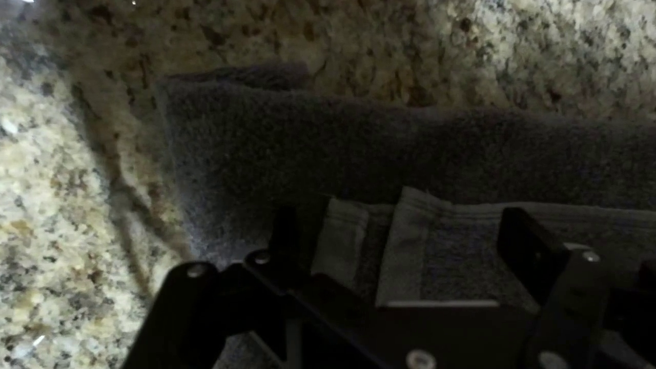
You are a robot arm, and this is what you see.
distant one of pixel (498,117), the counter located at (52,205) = pixel (498,117)
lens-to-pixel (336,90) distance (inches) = 6.9
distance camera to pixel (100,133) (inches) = 6.1
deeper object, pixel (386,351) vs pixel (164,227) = pixel (164,227)
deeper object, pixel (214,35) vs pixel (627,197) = pixel (627,197)
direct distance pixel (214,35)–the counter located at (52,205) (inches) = 3.8
